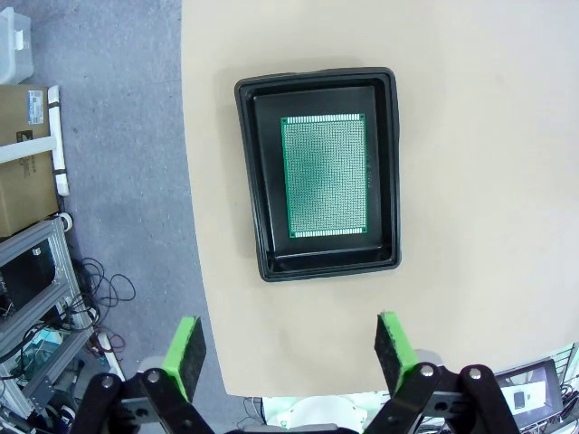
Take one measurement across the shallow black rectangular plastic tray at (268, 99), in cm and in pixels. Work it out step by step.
True size ~ 13.4 cm
Edge pixels: (249, 180), (397, 166)
Size in pixels = sqrt((397 - 249)**2 + (180 - 166)**2) = 149 px
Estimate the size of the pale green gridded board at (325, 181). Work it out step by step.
True size ~ 11.9 cm
Edge pixels: (322, 116), (329, 235)
Size in pixels = sqrt((329 - 322)**2 + (235 - 116)**2) = 119 px
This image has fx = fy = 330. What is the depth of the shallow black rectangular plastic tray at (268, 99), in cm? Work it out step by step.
Distance = focal length * true size / size in pixels = 330 * 13.4 / 149 = 29.7 cm
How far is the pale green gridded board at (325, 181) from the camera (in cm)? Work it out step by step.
Distance = focal length * true size / size in pixels = 330 * 11.9 / 119 = 33.0 cm
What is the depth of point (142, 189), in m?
1.22
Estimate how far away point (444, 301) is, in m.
0.36
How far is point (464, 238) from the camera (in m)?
0.33
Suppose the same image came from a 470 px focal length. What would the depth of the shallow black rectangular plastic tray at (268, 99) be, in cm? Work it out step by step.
Distance = focal length * true size / size in pixels = 470 * 13.4 / 149 = 42.3 cm
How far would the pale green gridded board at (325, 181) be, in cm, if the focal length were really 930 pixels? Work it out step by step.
Distance = focal length * true size / size in pixels = 930 * 11.9 / 119 = 93.0 cm
